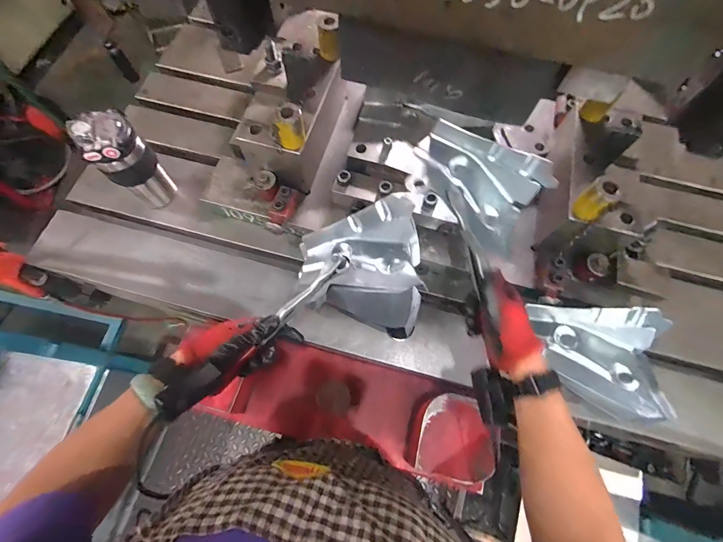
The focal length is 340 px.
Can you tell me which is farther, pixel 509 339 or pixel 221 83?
pixel 221 83

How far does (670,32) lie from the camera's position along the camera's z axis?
0.25 m

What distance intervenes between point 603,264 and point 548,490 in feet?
1.22

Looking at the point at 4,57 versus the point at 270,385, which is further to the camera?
the point at 4,57

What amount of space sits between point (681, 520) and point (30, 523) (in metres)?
1.22

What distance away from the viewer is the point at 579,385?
54.0 cm

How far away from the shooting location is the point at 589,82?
0.37 m

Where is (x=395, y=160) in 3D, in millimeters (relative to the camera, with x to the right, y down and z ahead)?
(60, -193, 590)

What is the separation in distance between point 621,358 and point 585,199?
0.26 meters

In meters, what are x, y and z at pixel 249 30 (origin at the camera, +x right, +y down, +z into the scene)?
(-0.137, -0.295, 0.416)

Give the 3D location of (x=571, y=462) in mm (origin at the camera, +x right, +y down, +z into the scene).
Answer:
(207, 190, 334)

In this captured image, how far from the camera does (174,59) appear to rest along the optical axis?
2.503ft

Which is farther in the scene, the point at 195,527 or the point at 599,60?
the point at 599,60

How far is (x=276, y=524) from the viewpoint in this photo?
225 mm

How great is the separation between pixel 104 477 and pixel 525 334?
454mm

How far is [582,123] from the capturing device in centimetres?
56.1

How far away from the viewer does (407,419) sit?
60.6 centimetres

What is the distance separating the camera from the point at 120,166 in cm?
54.3

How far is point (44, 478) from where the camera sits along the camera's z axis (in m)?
0.32

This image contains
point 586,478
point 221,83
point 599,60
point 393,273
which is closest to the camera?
point 599,60

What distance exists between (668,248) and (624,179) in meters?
0.15

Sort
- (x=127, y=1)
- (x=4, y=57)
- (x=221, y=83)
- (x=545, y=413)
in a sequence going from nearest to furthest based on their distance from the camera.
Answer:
(x=545, y=413), (x=221, y=83), (x=4, y=57), (x=127, y=1)

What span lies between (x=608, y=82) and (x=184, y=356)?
0.58 meters
